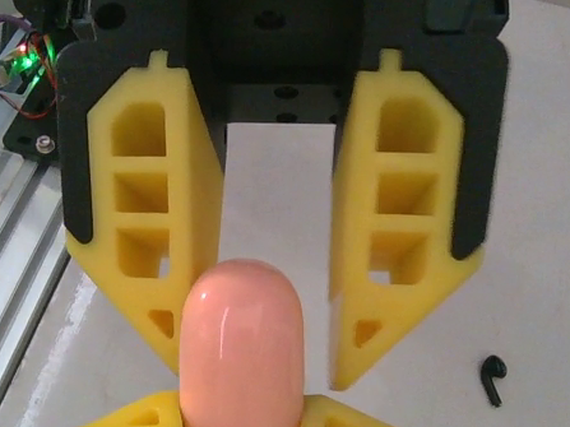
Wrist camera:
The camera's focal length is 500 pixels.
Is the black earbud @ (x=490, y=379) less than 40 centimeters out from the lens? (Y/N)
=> Y.
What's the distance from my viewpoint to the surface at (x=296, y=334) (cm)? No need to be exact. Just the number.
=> 8
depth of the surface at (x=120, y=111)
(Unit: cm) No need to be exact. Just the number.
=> 9
